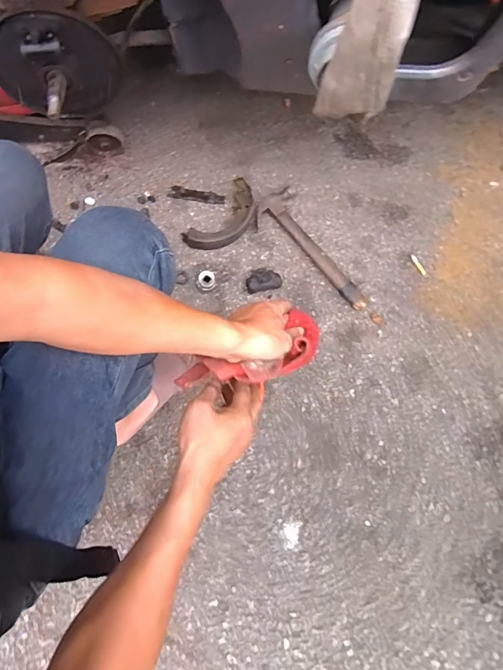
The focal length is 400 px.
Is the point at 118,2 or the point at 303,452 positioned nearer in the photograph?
the point at 118,2

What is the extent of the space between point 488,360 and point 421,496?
30.1 centimetres

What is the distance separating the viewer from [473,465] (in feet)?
2.943

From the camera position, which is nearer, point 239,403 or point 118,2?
point 239,403

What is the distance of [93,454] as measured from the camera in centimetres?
41.1

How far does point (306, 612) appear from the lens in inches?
31.34

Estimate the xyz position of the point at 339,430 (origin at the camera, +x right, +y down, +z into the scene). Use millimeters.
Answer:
(146, 160, 856)

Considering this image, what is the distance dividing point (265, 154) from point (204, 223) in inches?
9.39

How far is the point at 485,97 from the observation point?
105.3cm

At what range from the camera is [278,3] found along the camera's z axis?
48.0 centimetres

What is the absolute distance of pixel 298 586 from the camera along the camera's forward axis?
0.799m

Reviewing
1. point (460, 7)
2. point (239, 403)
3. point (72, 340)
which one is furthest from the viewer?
point (460, 7)

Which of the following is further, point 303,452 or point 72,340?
point 303,452

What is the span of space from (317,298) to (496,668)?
65.6 cm

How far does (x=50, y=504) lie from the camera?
1.299 ft

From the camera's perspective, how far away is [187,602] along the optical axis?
75.9cm

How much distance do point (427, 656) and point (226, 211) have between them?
86.3 cm

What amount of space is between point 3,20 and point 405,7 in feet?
1.875

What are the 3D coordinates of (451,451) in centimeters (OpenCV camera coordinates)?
(34.8, 19.4, 89.1)

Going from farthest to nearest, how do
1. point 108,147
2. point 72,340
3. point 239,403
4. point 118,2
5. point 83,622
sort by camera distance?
1. point 108,147
2. point 118,2
3. point 239,403
4. point 83,622
5. point 72,340

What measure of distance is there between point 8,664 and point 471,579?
78.5cm

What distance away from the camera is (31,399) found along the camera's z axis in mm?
389

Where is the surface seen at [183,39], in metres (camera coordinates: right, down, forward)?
(-0.117, -0.495, 0.581)
